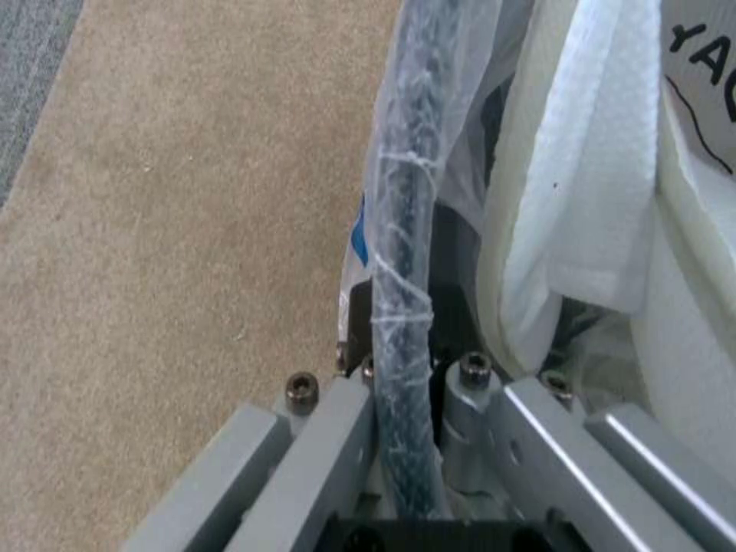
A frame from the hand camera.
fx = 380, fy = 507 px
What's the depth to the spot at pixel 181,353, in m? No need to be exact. ~0.35 m
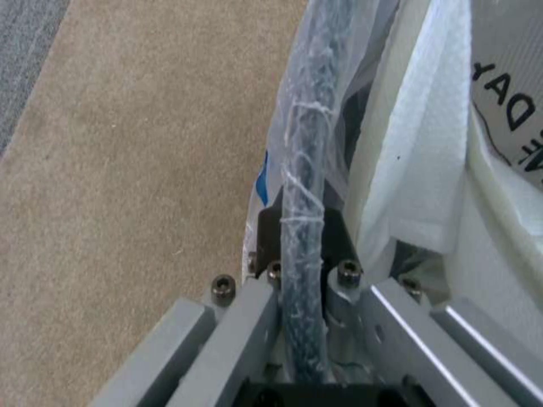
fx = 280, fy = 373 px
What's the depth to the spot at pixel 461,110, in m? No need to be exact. ~0.12 m
